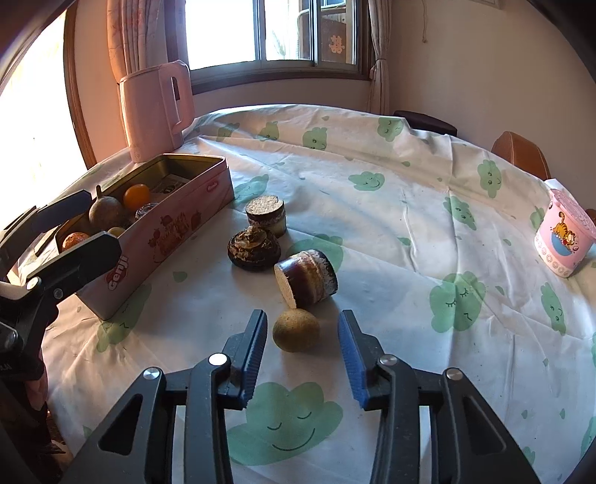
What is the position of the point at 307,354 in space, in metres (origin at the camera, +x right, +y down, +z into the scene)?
(0.004, 0.057, 0.126)

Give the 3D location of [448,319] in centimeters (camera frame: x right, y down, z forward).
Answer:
(10.3, 4.4, 13.1)

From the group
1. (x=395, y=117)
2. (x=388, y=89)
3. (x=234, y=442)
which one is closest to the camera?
(x=234, y=442)

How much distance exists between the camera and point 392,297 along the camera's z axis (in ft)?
0.493

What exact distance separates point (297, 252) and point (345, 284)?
0.157 feet

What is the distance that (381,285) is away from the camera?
0.518 ft

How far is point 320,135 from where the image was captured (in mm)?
331

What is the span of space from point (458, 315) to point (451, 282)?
0.030 meters

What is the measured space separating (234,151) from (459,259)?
13.74 inches

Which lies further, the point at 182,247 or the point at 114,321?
the point at 182,247

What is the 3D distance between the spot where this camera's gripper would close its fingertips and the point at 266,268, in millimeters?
56

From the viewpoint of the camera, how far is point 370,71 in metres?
1.559

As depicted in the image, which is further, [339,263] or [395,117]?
[395,117]

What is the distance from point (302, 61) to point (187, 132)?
1.432 metres

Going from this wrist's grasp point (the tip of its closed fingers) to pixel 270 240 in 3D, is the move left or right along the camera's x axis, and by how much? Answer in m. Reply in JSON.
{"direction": "left", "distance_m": 0.023}

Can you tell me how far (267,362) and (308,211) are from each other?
147 millimetres

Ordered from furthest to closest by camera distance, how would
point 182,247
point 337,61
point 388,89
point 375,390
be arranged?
point 388,89 > point 337,61 > point 182,247 > point 375,390

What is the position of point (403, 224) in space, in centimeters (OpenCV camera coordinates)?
(10.0, -3.1, 20.5)

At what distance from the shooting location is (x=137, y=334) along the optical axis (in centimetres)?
12.9

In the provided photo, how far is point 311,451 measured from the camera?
8.5cm

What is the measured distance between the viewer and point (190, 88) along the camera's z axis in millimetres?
326

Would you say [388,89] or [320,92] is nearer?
[320,92]

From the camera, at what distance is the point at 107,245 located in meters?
0.075

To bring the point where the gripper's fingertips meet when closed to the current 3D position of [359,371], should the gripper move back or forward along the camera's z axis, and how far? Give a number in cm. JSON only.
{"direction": "back", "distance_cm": 5.6}

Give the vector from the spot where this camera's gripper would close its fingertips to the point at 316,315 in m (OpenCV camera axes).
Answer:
(0.009, 0.001, 0.014)

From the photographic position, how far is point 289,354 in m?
0.126

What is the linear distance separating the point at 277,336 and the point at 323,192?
177 mm
